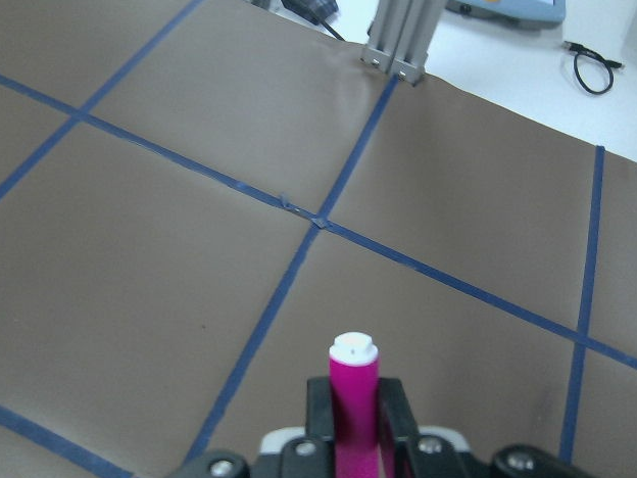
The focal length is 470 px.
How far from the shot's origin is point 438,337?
0.382 metres

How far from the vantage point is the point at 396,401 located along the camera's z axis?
14.0cm

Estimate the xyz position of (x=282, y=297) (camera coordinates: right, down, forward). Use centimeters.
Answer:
(-2.9, 4.7, 38.1)

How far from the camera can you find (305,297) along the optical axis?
0.383m

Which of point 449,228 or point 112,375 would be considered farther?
point 449,228

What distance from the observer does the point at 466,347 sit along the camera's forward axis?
382 mm

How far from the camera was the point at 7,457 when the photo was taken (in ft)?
0.979

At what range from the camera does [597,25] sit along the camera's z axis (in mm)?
783

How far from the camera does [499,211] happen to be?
0.458 m

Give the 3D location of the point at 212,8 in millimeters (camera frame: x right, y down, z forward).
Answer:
(-122, -266, 547)

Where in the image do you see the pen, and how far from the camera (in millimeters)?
[354,426], 150 millimeters

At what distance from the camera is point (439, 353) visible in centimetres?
37.6

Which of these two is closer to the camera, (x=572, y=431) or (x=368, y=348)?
(x=368, y=348)

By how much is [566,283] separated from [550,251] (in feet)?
0.107

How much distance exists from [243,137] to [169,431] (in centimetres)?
26.8

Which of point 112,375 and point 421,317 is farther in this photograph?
point 421,317

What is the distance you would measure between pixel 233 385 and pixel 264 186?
0.587 feet

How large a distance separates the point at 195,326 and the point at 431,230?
223 mm
